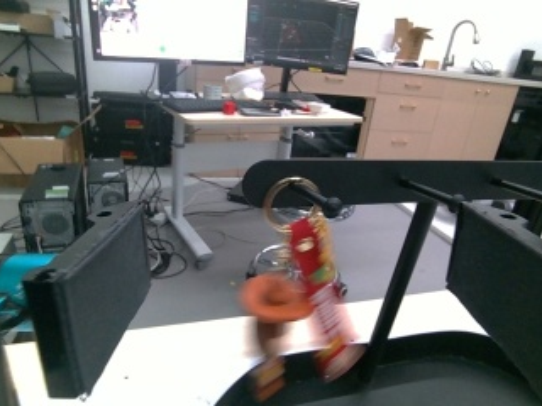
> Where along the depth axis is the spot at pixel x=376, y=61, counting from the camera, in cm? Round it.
264
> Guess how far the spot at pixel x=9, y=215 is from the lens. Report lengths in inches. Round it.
70
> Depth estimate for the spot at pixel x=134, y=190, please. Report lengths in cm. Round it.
223
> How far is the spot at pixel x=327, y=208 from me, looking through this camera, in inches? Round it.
6
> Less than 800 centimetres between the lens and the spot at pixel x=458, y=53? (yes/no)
yes
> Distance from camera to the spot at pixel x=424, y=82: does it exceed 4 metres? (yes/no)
no
